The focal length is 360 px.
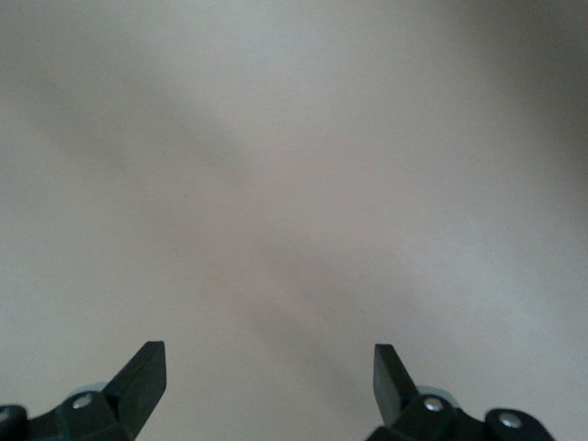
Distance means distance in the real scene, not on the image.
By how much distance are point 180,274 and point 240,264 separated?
0.068 m

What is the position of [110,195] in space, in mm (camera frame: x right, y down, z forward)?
(-198, -28, 377)

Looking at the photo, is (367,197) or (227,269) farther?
(227,269)

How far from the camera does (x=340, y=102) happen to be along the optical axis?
1.122ft

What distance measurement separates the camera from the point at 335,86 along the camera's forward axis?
0.340m

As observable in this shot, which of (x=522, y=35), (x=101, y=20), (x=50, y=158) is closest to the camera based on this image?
(x=522, y=35)

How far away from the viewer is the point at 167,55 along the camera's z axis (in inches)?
13.53

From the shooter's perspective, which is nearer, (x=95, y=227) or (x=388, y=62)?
(x=388, y=62)

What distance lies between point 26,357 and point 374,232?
43.9 cm

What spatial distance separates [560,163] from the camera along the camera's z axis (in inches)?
13.38

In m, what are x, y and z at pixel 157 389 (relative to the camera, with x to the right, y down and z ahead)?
(-0.056, 0.067, 0.141)

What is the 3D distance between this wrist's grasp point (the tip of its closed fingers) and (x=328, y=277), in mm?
220

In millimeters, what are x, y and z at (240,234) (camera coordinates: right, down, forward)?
(-59, 14, 376)

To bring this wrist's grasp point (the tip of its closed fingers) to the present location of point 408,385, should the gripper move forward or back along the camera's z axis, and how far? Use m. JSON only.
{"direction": "back", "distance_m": 0.048}

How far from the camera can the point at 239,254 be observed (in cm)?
38.1

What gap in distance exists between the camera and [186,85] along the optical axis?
0.348 m

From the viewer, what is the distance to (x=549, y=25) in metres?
0.316

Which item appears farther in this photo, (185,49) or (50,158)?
(50,158)

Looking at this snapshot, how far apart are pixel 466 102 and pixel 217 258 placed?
29.4cm

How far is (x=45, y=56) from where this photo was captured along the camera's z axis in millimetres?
351

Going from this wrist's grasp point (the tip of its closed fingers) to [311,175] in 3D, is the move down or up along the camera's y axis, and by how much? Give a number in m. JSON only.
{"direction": "up", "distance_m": 0.107}

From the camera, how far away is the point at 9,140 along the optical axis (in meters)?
0.371

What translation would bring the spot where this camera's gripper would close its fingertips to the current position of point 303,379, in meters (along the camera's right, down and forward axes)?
(0.019, 0.122, 0.243)

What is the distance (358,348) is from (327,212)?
0.517 ft

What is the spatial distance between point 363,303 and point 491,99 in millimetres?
238

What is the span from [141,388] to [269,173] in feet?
0.854

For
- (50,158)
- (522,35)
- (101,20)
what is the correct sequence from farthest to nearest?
(50,158)
(101,20)
(522,35)
